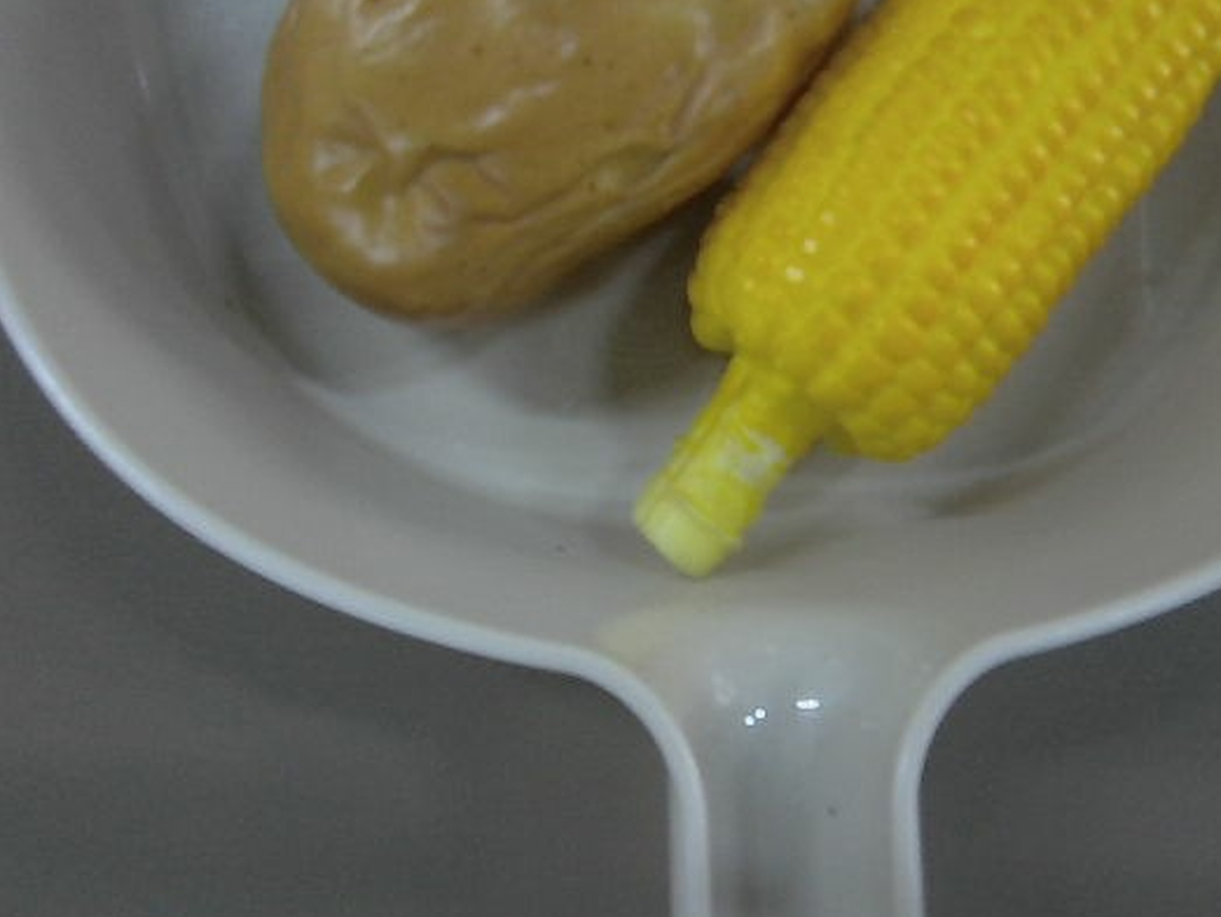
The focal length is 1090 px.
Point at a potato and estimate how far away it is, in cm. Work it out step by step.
Location: (506, 83)
Opposite edges: (265, 109), (782, 109)
Size in pixels = 782 − 265 = 517 px
True size ≈ 7.0 cm
Depth = focal length × true size / size in pixels = 1090 × 7.0 / 517 = 14.8 cm
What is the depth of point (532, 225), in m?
0.149
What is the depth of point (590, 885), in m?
0.197
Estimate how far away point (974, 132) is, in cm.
14.9
